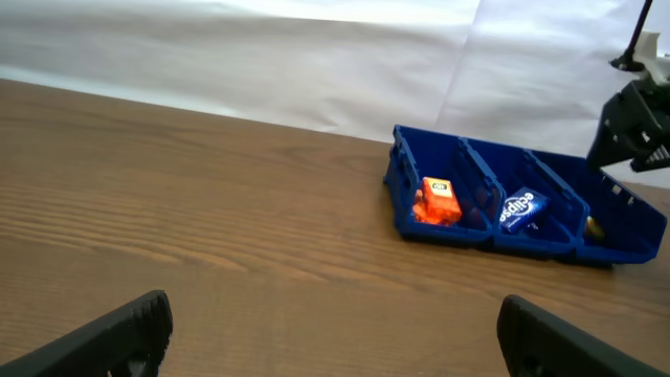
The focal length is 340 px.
Give the depth of the blue tray at (487, 181) relative to the camera. (Unit: cm) Return JSON. Answer: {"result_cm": 38.7}
sideways offset the blue tray at (487, 181) vs gripper
(Unit: cm) Return JSON. Use signs: + is left. Answer: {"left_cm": -16.4}
